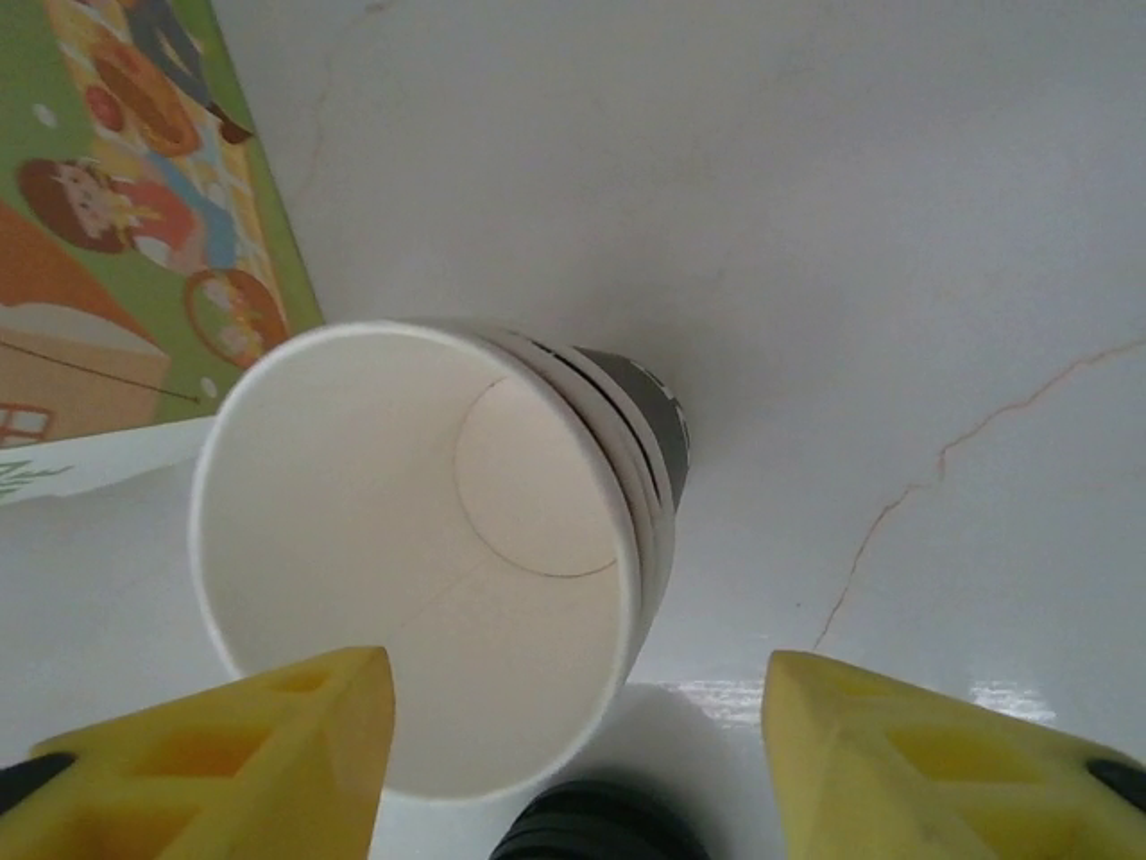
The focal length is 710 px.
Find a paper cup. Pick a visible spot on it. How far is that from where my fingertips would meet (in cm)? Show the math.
Where the fingertips would meet: at (579, 681), depth: about 9.4 cm
Paper cup: at (367, 538), depth: about 17.6 cm
Forward = object depth - fingertip depth = 17.6 - 9.4 = 8.2 cm
Right of the fingertips: about -5.2 cm
Down from the fingertips: about -0.6 cm
Total distance = sqrt(forward^2 + right^2 + down^2) = sqrt(8.2^2 + (-5.2)^2 + (-0.6)^2) = 9.7 cm
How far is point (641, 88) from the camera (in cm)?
23.6
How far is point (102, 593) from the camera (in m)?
0.356
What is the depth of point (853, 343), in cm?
22.6
